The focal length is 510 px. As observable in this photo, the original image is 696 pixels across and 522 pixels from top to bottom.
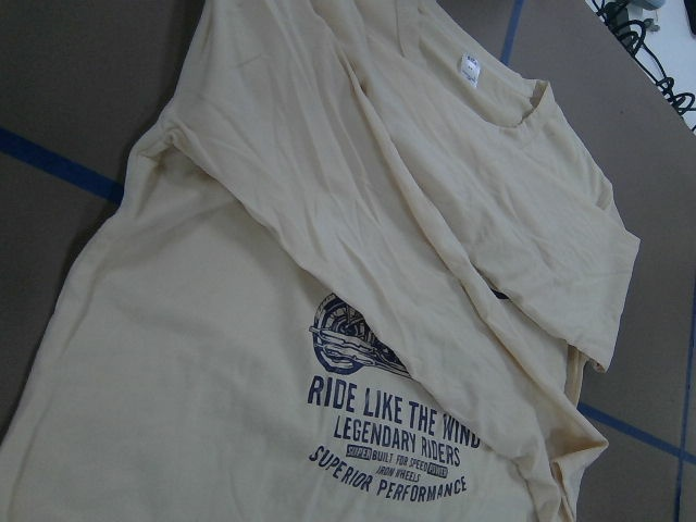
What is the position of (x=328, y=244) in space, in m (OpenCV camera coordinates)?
(-0.012, -0.012, 0.306)

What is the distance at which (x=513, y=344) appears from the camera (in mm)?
394

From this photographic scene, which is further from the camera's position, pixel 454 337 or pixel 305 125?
pixel 454 337

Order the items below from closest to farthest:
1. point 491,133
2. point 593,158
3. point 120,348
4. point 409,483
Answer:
point 120,348
point 409,483
point 491,133
point 593,158

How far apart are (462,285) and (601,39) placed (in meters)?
0.353

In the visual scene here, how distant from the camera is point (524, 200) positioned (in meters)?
0.427

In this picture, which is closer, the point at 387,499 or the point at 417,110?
the point at 387,499

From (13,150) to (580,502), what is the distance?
49.0 cm

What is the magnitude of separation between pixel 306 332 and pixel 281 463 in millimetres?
74

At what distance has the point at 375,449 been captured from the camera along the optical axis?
1.032 ft

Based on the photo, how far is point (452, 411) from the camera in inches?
14.11

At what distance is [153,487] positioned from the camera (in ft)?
0.798

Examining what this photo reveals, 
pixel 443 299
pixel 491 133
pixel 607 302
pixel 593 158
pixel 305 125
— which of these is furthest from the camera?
pixel 593 158

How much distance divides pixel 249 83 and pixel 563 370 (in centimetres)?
34.7

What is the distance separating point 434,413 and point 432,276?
9.6 centimetres

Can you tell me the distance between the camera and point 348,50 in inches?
13.15

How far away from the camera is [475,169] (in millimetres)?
397

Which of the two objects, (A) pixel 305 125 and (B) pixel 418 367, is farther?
(B) pixel 418 367

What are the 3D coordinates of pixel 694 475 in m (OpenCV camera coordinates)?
(0.394, 0.242, 0.573)

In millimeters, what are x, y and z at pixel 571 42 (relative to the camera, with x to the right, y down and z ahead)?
(222, -220, 502)

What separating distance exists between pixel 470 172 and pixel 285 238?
179mm

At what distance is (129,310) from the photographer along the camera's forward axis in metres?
0.243

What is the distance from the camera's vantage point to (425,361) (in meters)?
0.345
